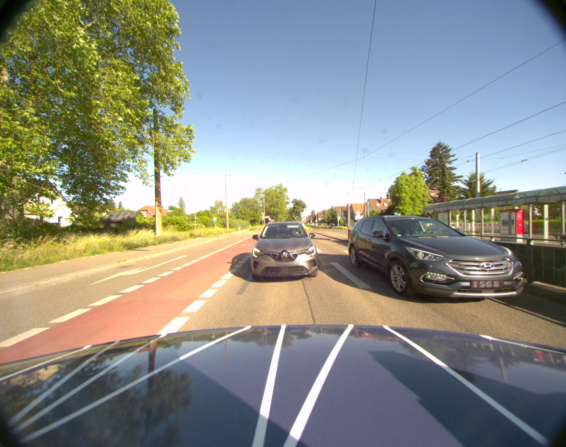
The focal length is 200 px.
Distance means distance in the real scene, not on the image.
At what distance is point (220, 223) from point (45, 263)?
35887 millimetres

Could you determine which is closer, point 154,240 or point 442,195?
point 154,240

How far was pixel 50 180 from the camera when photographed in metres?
7.47

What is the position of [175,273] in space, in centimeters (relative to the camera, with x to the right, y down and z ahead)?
(-383, 168, 697)

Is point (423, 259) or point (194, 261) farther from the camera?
point (194, 261)

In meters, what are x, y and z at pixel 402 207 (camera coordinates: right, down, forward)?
(23.17, -3.58, 38.98)

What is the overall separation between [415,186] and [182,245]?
1730 inches

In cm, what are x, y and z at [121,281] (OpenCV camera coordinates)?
(-510, 174, 625)

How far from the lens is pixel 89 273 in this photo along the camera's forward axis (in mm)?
7026

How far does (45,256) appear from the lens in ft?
26.3

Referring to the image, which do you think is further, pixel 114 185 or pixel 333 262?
pixel 114 185

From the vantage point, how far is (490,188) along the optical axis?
45686mm

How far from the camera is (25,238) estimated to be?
30.7 ft

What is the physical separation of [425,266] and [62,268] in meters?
11.7

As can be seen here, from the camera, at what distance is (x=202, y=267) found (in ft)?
25.9

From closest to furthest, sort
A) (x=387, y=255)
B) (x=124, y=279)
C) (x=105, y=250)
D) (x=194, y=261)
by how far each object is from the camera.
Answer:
(x=387, y=255), (x=124, y=279), (x=194, y=261), (x=105, y=250)

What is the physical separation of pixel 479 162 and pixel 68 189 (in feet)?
139

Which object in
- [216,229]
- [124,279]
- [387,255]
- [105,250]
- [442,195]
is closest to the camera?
[387,255]

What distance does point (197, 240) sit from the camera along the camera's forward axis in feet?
60.7

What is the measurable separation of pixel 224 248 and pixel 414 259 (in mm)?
11883

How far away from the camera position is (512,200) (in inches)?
450

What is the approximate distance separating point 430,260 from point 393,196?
43810 millimetres

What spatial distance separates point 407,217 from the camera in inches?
1578
